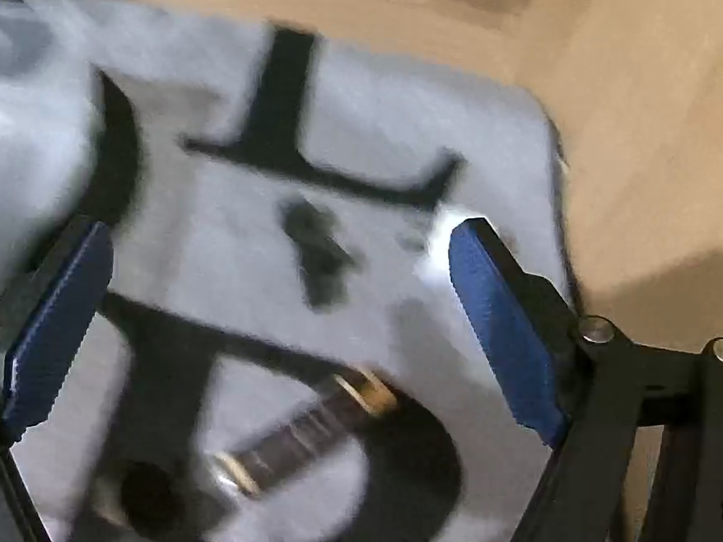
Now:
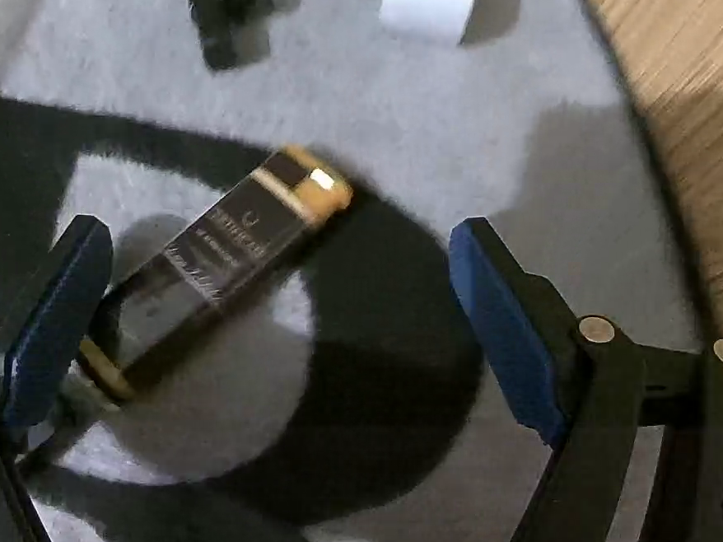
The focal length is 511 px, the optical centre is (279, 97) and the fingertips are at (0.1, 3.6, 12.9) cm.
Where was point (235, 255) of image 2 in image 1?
[321, 423]
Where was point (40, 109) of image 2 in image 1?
[194, 323]
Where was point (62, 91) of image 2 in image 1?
[208, 311]
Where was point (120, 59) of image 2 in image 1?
[246, 292]
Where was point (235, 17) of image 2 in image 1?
[324, 270]
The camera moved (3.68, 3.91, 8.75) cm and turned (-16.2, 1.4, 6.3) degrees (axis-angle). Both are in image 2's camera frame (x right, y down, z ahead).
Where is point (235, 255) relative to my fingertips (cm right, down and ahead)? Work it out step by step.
Match in image 1: (321, 423)
Lens distortion: too large to triangulate
Depth ≈ 11.3 cm
Right of the camera = (x − centre x) × depth ÷ focal length = (235 − 279) × 11.3 ÷ 511 = -1.0 cm
Down from the camera = (y − centre y) × depth ÷ focal length = (255 − 97) × 11.3 ÷ 511 = 3.5 cm
Offset = (right, down, depth) − fingertips = (-1.0, 3.5, 11.3) − (0.1, 3.6, 12.9) = (-1.1, -0.1, -1.6) cm
If I closed now, would that point be between the fingertips? yes
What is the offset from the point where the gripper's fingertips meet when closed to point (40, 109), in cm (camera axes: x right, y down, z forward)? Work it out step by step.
Match in image 1: (194, 323)
Lens distortion: too large to triangulate
Depth ≈ 14.4 cm
Right of the camera ≈ -7.3 cm
Down from the camera ≈ 0.3 cm
Offset = (right, down, depth) − fingertips = (-7.3, 0.3, 14.4) − (0.1, 3.6, 12.9) = (-7.4, -3.3, 1.5) cm
If I closed now, would that point be between the fingertips? no
